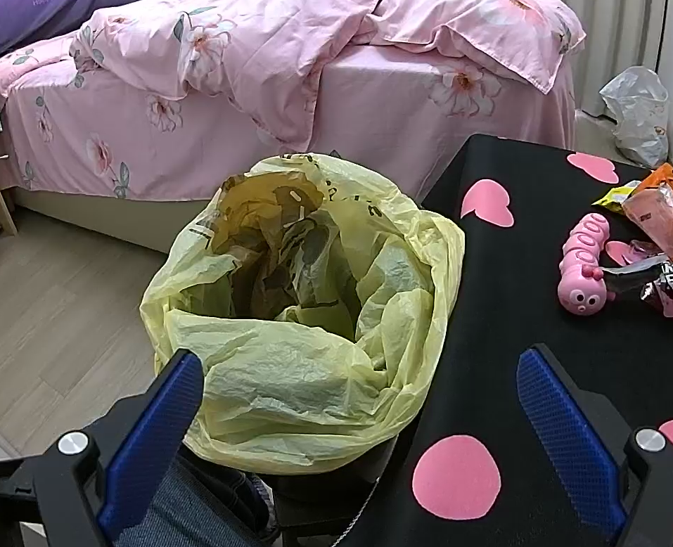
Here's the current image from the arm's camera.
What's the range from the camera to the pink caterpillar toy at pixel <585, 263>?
29.6 cm
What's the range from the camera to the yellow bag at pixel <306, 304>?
39.9 cm
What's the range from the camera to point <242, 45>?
59.0 cm
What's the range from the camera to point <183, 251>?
35.2 cm
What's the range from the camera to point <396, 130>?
66.2 cm
